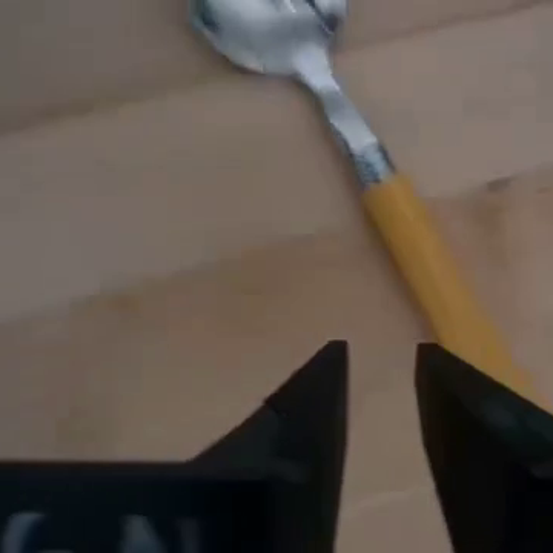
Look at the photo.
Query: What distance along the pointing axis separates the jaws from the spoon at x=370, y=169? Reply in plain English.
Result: Roughly 58 mm.
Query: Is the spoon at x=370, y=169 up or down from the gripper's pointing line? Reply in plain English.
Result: In gripper coordinates, pointing straight at the spoon at x=370, y=169 requires the gripper to move up.
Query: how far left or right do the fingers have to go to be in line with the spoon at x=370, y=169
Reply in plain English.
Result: Roughly 2 mm to the left for the spoon at x=370, y=169.
